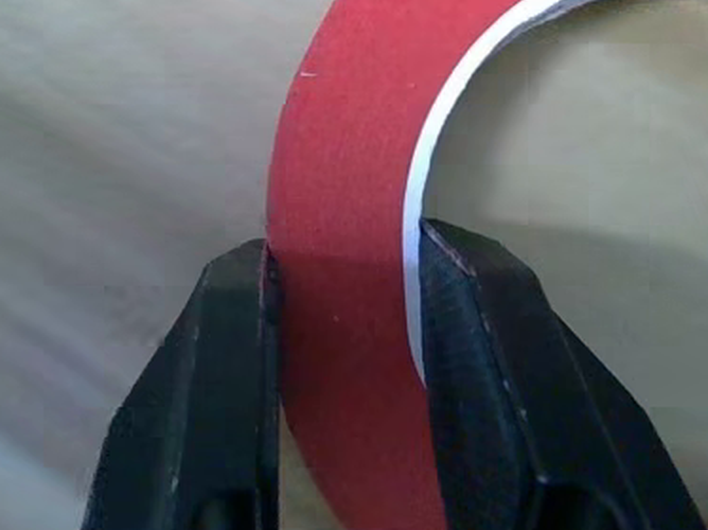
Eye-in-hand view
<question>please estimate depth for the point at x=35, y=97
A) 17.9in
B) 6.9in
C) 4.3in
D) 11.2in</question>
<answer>C</answer>
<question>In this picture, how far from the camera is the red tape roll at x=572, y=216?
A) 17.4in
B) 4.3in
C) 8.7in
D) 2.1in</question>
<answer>B</answer>
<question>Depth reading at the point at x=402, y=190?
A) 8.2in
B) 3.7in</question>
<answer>B</answer>
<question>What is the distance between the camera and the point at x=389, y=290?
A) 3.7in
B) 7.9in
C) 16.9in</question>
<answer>A</answer>
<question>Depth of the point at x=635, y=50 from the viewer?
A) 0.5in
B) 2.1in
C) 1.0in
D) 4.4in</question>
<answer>D</answer>
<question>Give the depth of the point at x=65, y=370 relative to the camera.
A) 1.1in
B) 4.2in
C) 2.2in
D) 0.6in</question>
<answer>B</answer>
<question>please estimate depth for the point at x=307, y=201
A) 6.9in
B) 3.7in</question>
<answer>B</answer>
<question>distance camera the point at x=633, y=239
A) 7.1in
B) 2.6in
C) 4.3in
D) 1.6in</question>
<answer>C</answer>
